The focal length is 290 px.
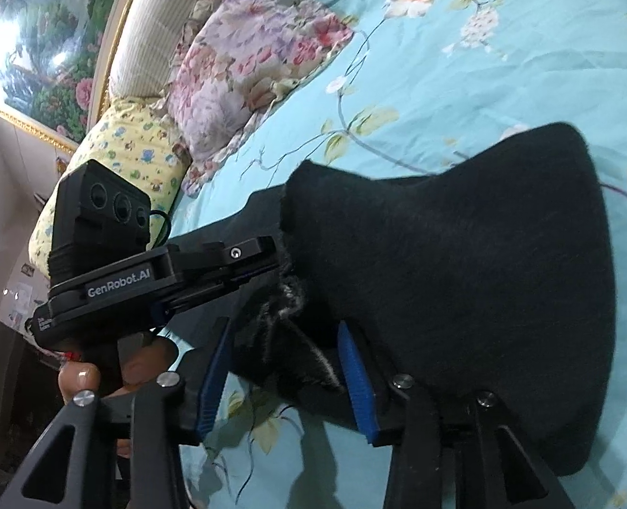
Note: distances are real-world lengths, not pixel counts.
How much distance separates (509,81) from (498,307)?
0.447 feet

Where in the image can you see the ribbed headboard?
(155, 8)

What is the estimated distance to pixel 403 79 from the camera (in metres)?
0.208

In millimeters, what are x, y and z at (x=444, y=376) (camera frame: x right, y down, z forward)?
(51, 46, 97)

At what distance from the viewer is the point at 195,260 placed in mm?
129

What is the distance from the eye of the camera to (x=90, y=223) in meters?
0.139

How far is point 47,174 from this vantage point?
4.354ft

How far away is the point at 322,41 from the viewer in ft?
1.148

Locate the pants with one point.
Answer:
[454, 246]

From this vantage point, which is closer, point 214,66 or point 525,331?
point 525,331

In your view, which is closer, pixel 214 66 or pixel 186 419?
pixel 186 419

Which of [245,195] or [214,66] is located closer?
[245,195]

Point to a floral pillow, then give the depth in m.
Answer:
(250, 61), 0.380 m

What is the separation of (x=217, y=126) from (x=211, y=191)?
122mm

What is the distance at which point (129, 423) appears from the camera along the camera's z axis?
0.191 ft

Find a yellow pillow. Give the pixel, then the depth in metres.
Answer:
[121,160], 0.547 metres

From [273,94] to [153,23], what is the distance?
33.5 centimetres

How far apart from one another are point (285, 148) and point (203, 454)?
325 millimetres

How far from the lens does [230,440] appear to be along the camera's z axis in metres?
0.178

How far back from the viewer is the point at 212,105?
0.453 metres

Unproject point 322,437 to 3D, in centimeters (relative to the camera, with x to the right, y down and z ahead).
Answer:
(0.7, 9.7, 13.4)
